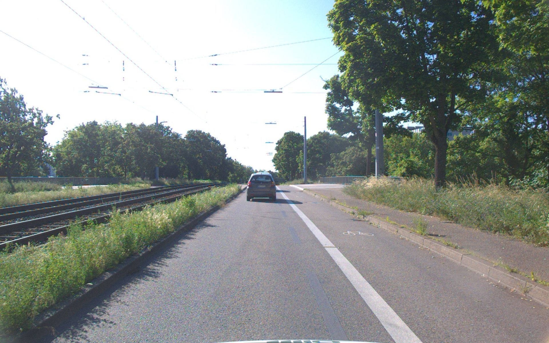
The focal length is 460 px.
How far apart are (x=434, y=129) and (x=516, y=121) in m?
5.76

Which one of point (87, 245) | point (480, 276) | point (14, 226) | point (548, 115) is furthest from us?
point (548, 115)

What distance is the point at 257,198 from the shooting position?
84.5 ft

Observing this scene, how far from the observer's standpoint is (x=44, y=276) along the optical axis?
517 centimetres

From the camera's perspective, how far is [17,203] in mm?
18472

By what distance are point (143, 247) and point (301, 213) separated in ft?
32.6

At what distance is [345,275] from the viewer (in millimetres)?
6971

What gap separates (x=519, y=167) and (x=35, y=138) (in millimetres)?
32040

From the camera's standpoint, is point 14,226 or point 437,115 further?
point 437,115

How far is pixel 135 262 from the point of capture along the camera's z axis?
731cm

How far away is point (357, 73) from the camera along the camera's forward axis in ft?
58.3

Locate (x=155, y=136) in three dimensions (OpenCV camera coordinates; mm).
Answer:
(-19204, -4796, 72104)

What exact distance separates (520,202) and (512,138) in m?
15.1

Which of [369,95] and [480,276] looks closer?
[480,276]

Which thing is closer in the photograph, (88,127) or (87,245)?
(87,245)

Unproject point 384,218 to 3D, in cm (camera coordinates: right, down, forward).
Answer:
(334, 150, 1467)

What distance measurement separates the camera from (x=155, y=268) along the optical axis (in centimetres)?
751

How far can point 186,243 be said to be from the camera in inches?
395

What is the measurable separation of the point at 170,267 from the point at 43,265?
2158 millimetres

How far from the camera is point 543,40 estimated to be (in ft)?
30.3

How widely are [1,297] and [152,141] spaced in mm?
68439

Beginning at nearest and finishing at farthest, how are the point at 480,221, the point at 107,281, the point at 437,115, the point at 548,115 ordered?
the point at 107,281 < the point at 480,221 < the point at 548,115 < the point at 437,115

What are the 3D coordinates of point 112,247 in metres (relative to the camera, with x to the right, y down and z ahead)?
(-2.60, 1.17, 7.22)
